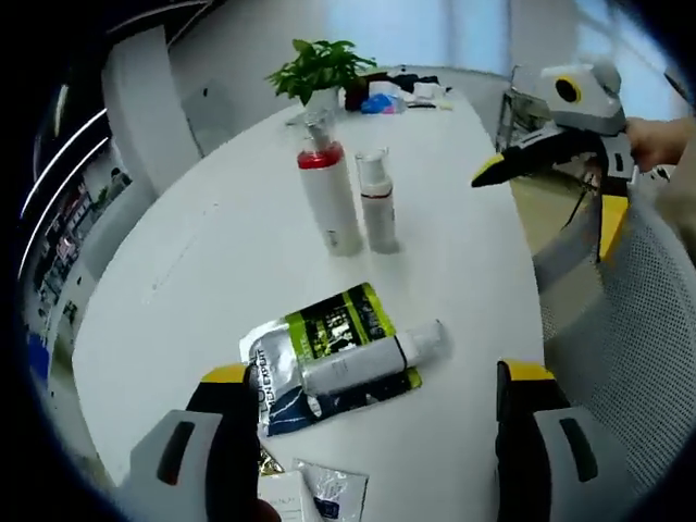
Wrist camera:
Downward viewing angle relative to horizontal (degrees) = 48
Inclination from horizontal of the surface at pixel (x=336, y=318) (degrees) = 1
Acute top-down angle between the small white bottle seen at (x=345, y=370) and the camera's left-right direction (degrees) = 15
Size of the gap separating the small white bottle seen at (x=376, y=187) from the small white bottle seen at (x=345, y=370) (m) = 0.10
